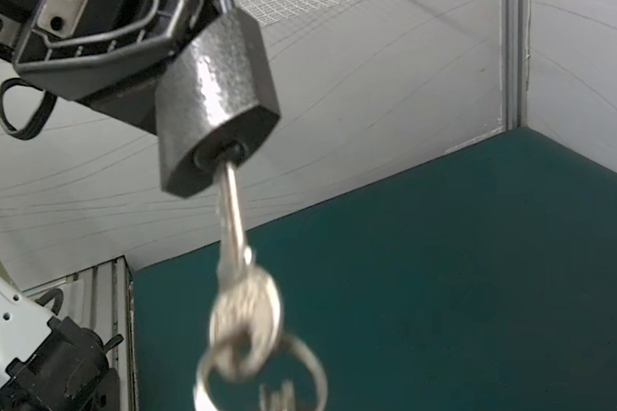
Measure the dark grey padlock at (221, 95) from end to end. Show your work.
Actual span ≈ 3.8 cm
Endpoints: (163, 190), (260, 33)
Apparent span = √((260 - 163)² + (190 - 33)²) = 185 px
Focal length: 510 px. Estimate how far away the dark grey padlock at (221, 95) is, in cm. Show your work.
Depth = focal length · actual span / apparent span = 510 · 3.8 / 185 = 10.5 cm
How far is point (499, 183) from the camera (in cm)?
78.6
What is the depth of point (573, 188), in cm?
74.2
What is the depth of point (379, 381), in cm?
53.2
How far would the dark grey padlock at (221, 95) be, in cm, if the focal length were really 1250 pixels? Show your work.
Depth = focal length · actual span / apparent span = 1250 · 3.8 / 185 = 25.7 cm
